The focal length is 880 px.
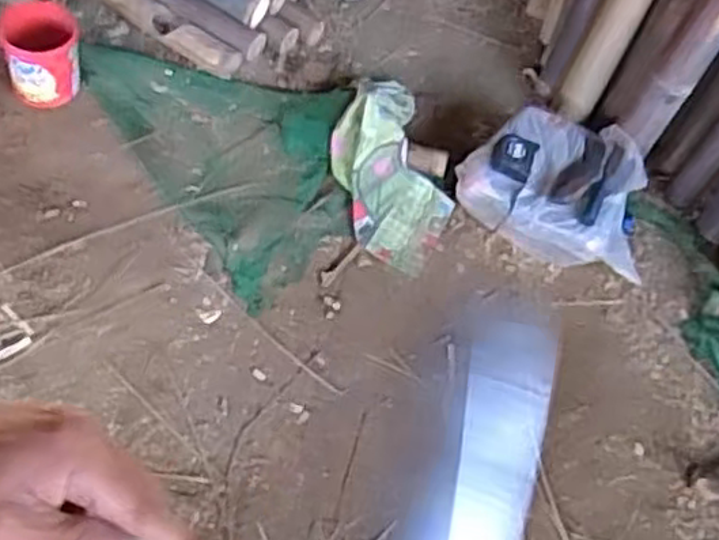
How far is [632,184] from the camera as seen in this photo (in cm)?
174.0

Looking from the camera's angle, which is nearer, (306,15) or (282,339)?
(282,339)

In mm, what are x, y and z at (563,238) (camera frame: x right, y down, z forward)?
(373, -58, 1631)

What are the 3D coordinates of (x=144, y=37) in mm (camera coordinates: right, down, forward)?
(-436, -472, 1764)

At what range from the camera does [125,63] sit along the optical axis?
173.5 centimetres

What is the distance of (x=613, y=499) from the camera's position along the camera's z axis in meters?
1.509

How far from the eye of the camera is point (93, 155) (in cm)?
164.6

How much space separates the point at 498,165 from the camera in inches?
65.67

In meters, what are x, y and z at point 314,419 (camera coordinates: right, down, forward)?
(-0.075, 0.249, 1.475)

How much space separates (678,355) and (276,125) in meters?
0.877

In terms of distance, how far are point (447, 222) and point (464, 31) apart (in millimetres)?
540

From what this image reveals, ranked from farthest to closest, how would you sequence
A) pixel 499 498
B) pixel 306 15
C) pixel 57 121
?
pixel 306 15
pixel 57 121
pixel 499 498

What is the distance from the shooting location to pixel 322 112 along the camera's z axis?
1.707 meters

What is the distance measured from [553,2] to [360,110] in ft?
1.959

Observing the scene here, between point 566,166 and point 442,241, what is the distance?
283 mm

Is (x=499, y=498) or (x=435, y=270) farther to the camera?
(x=435, y=270)

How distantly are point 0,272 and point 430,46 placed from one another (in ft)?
3.323

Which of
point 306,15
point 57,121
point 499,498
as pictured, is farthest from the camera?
point 306,15

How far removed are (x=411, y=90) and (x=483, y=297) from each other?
500mm

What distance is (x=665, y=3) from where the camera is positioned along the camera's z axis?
66.76 inches

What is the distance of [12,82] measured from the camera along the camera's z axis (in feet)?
5.312

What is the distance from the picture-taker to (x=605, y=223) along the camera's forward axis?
5.379 feet
